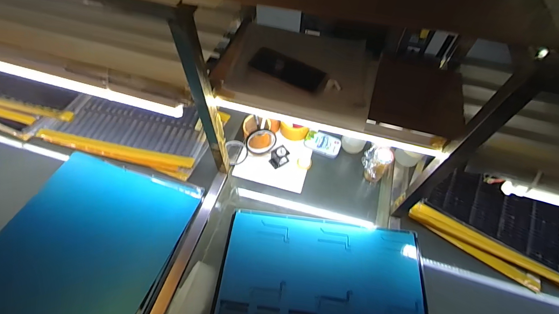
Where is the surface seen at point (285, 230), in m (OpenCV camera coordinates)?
(0.018, 0.202, 0.753)

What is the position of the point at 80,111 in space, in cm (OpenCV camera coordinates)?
(-70.4, -16.1, 97.5)

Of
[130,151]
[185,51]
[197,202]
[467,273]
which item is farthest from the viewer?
[467,273]

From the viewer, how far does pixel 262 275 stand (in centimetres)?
69.4

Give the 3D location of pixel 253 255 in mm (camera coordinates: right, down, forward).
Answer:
(-67, 257, 719)

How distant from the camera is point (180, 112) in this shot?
61.3cm

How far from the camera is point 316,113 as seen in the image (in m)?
0.58

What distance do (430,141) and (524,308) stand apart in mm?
832

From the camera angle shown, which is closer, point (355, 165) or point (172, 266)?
point (172, 266)

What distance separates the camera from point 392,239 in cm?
73.1

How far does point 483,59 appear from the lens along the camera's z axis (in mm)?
579

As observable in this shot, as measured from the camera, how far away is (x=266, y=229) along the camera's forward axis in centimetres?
75.4

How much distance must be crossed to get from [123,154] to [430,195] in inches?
37.30

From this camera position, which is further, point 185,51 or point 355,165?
point 355,165

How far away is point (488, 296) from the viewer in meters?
0.95

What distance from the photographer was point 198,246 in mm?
728

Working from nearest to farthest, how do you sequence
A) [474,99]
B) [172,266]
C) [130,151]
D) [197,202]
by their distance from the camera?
[474,99] < [172,266] < [197,202] < [130,151]

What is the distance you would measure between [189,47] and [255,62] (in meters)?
0.17

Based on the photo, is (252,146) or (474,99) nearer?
(474,99)

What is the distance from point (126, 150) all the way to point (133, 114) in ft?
0.52

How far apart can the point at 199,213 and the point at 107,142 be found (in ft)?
1.39

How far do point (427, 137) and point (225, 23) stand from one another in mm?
574

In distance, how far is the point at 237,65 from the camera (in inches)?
24.14
